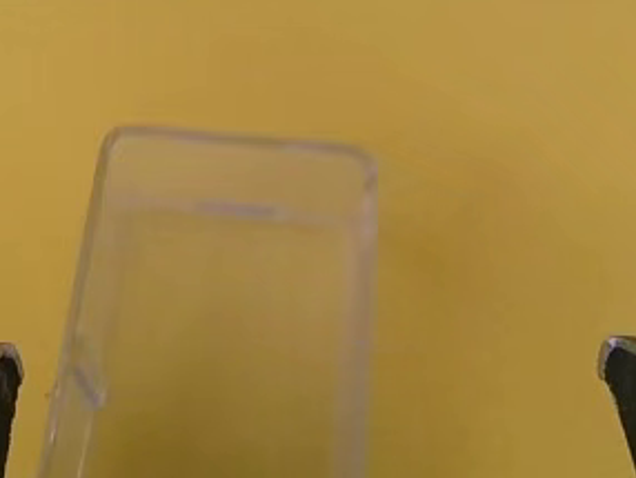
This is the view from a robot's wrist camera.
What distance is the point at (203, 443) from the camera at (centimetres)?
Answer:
12.4
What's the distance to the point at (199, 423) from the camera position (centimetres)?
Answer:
12.6
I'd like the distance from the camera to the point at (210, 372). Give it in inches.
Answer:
5.2
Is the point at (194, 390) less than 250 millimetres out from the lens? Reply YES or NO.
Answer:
YES.
